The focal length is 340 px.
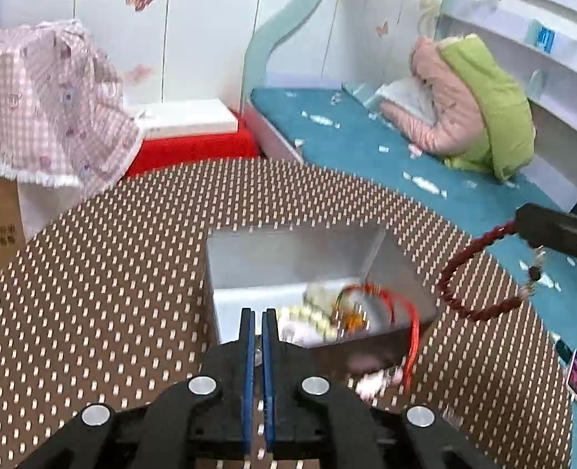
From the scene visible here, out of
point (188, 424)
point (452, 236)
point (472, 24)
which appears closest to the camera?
point (188, 424)

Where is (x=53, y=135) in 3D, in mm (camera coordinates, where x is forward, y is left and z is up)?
(603, 519, 225)

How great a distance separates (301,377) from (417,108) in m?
1.48

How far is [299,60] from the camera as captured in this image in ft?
4.94

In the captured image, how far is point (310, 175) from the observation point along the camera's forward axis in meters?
0.44

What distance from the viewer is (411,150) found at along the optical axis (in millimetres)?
1288

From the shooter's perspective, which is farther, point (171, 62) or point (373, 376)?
point (171, 62)

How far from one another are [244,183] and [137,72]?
1213mm

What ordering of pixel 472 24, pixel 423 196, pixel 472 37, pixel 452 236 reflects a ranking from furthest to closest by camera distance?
1. pixel 472 24
2. pixel 472 37
3. pixel 423 196
4. pixel 452 236

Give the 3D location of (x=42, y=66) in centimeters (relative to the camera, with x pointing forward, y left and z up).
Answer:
(62.6, 62.5, 44.3)

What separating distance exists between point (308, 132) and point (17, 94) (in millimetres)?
967

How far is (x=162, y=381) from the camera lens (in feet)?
0.66

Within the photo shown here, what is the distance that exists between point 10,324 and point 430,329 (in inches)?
14.03

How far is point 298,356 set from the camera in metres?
0.09

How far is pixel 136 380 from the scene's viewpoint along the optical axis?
197 mm

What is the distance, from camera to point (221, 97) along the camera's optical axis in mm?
1495

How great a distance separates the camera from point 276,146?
1261mm

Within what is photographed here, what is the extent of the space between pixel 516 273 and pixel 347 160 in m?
0.65

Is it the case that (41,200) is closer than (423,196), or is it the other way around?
(41,200)

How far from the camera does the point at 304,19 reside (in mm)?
1367

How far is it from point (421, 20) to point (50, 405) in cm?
215.2

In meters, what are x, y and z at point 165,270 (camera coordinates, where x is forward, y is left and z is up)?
(0.276, 0.104, -0.031)
